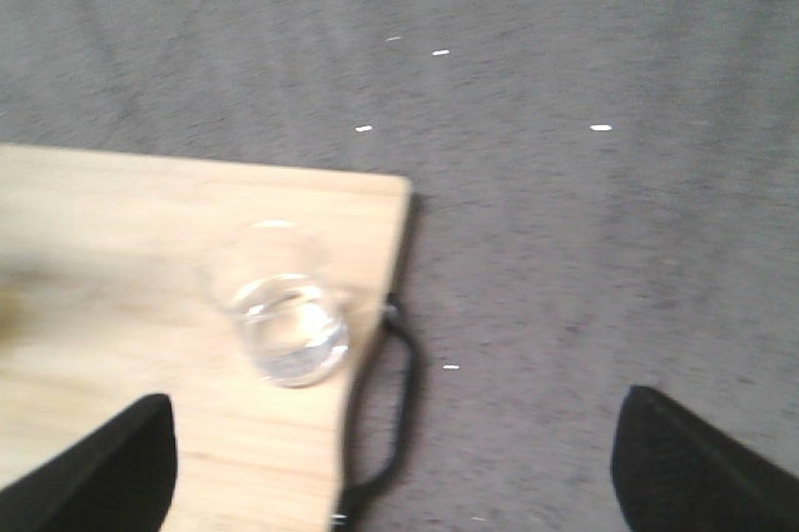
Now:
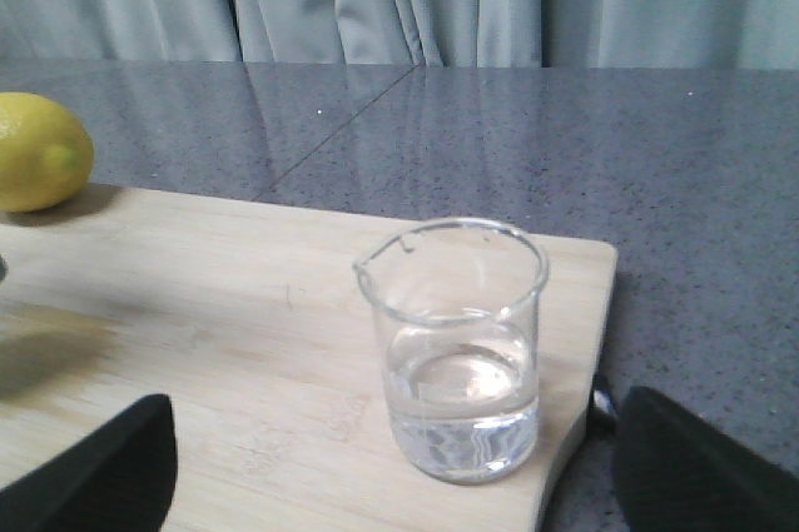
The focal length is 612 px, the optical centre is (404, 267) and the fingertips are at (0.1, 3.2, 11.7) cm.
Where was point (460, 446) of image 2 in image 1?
[294, 366]
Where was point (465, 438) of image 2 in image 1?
[296, 361]
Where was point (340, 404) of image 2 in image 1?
[211, 341]
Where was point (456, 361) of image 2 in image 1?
[282, 309]
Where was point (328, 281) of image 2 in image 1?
[186, 233]
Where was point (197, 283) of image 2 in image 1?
[76, 245]
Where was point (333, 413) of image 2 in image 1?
[207, 348]
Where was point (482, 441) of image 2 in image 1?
[308, 360]
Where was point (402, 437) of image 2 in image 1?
[256, 364]
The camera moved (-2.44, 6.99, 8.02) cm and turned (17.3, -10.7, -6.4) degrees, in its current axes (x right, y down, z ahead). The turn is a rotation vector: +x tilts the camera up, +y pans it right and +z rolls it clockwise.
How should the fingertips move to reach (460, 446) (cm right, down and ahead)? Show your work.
Same point in image 1: (294, 366)
Lens distortion: small
Without the rotation = (294, 366) rotated by (-17.3, 10.7, 6.4) degrees = (383, 560)
Shift in y = 560 - 446 = 114 px
Pixels from centre = 560 - 267 = 293 px
Depth = (focal length * move down - pixels from centre * move ahead) / shift = (612 * 6.99 - 293 * 8.02) / 114 = (4277.88 - 2349.86) / 114 = 1928.02 / 114 = 16.9 cm
Right of the camera = (x - centre x) * depth / focal length = (460 - 404) * 16.9 / 612 = 1.5 cm
Down from the camera = (y - centre y) * depth / focal length = (446 - 267) * 16.9 / 612 = 4.9 cm
From the fingertips = (right, down, depth) - fingertips = (1.5, 4.9, 16.9) - (0.1, 3.2, 11.7) = (1.4, 1.7, 5.2) cm
If I closed now, would that point be between the fingertips? no
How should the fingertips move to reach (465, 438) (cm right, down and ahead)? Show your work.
Same point in image 1: (296, 361)
Lens distortion: small
Without the rotation = (296, 361) rotated by (-17.3, 10.7, 6.4) degrees = (386, 555)
Shift in y = 555 - 438 = 117 px
Pixels from centre = 555 - 267 = 288 px
Depth = (focal length * move down - pixels from centre * move ahead) / shift = (612 * 6.99 - 288 * 8.02) / 117 = (4277.88 - 2309.76) / 117 = 1968.12 / 117 = 16.8 cm
Right of the camera = (x - centre x) * depth / focal length = (465 - 404) * 16.8 / 612 = 1.7 cm
Down from the camera = (y - centre y) * depth / focal length = (438 - 267) * 16.8 / 612 = 4.7 cm
From the fingertips = (right, down, depth) - fingertips = (1.7, 4.7, 16.8) - (0.1, 3.2, 11.7) = (1.6, 1.5, 5.1) cm
If I closed now, would that point be between the fingertips? no
